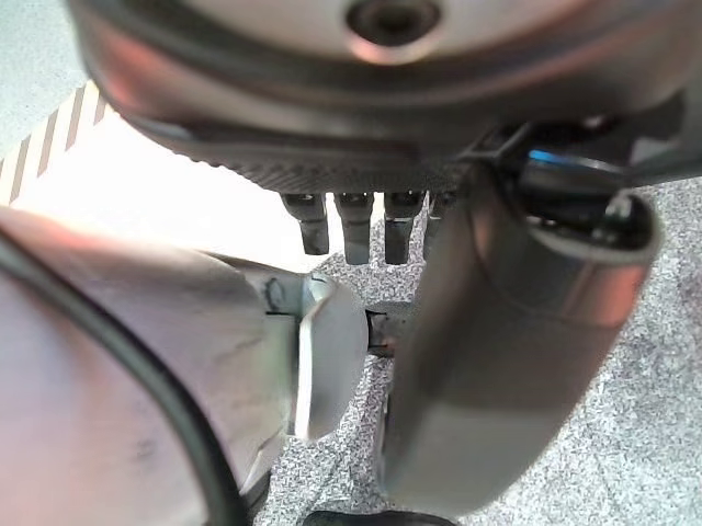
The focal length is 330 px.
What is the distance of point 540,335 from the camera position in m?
0.062

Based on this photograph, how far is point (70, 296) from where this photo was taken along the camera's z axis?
0.067 metres

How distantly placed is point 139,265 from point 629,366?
48.9 centimetres

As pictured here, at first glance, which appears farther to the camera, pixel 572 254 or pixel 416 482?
pixel 416 482

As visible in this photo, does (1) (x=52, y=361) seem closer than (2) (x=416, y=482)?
Yes

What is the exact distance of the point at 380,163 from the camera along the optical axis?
0.065 meters

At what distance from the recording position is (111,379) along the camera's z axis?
0.227 feet

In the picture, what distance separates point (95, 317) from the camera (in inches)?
2.72

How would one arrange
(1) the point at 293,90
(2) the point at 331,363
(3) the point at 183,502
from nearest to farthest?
(1) the point at 293,90, (3) the point at 183,502, (2) the point at 331,363

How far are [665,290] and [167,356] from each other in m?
0.515

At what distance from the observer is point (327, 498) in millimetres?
410

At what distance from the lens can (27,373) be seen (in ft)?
0.191

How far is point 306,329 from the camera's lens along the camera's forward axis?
13.2 centimetres

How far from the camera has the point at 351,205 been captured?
0.121 metres

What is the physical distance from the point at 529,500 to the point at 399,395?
419 mm

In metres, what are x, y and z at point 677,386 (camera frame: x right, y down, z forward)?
(0.358, 0.128, 0.384)

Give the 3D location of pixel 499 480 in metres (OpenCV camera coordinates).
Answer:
(0.033, 0.052, 0.084)

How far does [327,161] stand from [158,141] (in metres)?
0.031

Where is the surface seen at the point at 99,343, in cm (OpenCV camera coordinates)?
(-5.6, 1.4, 6.9)

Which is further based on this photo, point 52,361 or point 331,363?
point 331,363

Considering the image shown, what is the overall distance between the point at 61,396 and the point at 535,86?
0.097m

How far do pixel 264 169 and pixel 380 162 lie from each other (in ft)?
0.085

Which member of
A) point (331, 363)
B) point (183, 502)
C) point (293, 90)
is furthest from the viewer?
point (331, 363)
